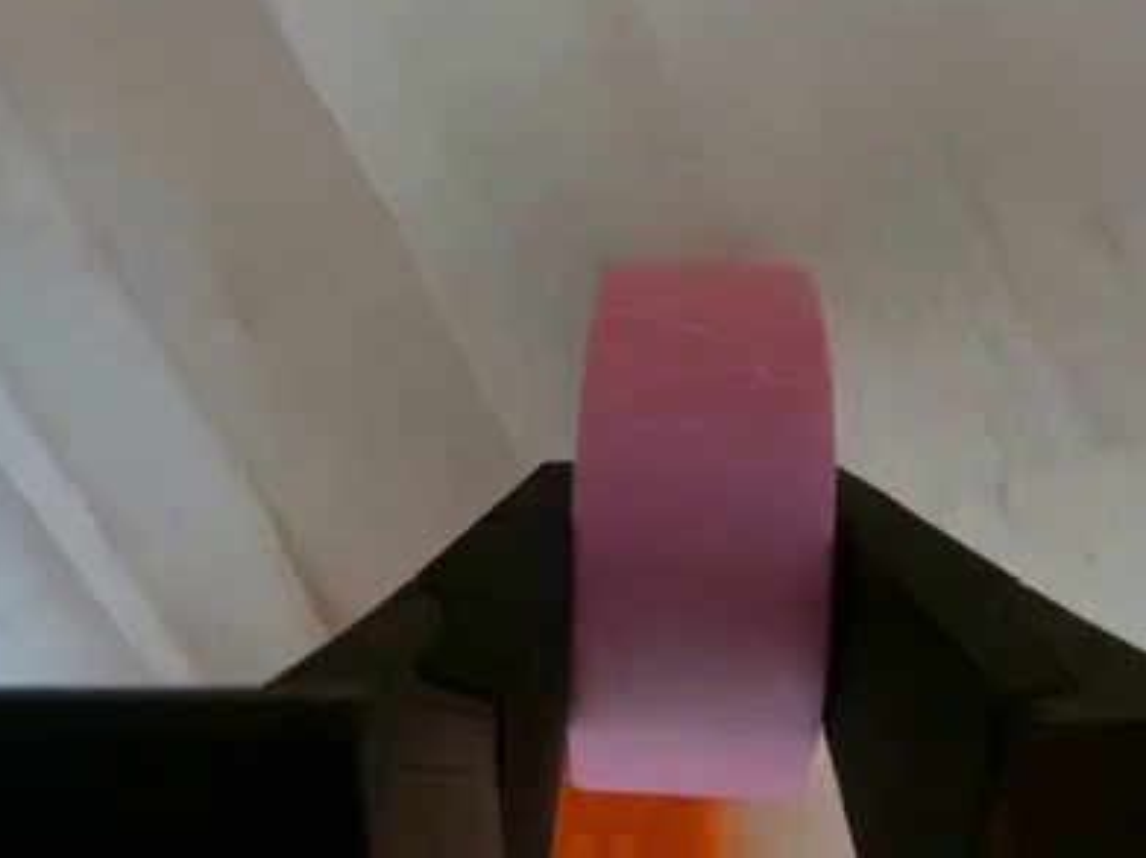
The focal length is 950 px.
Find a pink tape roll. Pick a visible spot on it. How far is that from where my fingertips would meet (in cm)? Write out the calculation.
Where the fingertips would meet: pixel (682, 506), depth ≈ 11.0 cm
Pink tape roll: pixel (707, 399), depth ≈ 8.6 cm
Forward = object depth − fingertip depth = 8.6 − 11.0 = -2.4 cm
Right of the fingertips ≈ 0.0 cm
Down from the fingertips ≈ -1.4 cm
Distance = √(forward² + right² + down²) = √((-2.4)² + 0.0² + (-1.4)²) = 2.8 cm
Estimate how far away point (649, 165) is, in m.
0.134
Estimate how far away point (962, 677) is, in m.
0.064
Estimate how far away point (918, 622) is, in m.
0.071
